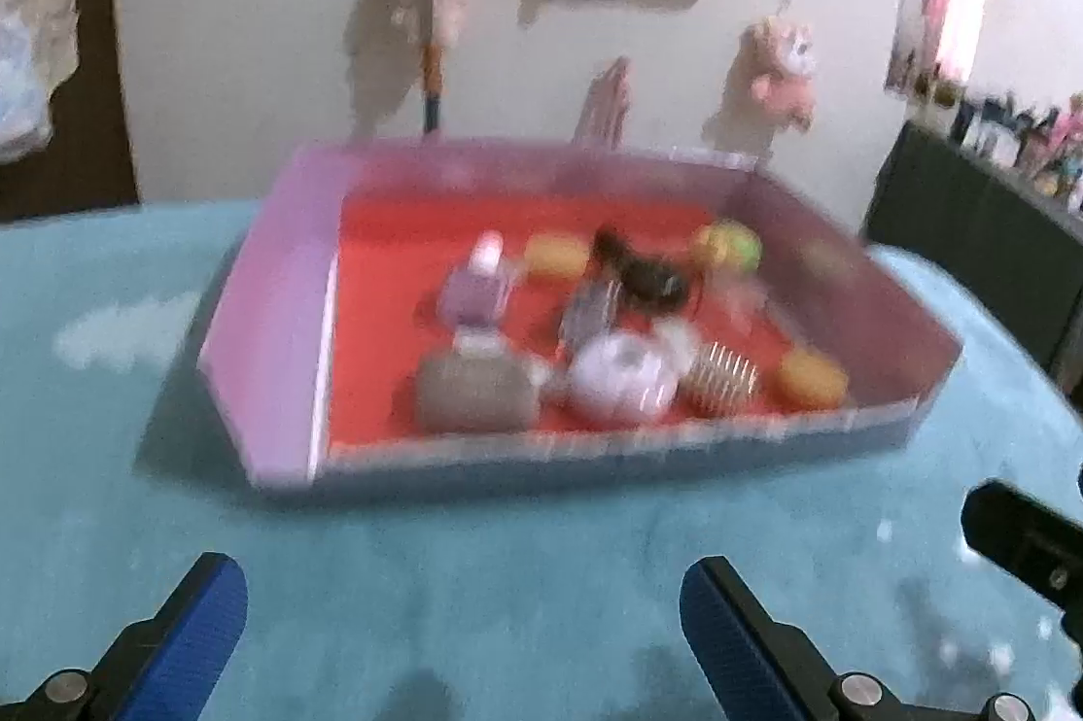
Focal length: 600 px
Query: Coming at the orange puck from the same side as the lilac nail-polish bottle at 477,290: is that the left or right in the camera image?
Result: left
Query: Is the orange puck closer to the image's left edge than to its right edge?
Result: no
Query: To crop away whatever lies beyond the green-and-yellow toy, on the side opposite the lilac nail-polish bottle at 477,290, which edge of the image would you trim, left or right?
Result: right
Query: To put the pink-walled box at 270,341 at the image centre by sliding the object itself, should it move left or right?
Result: right
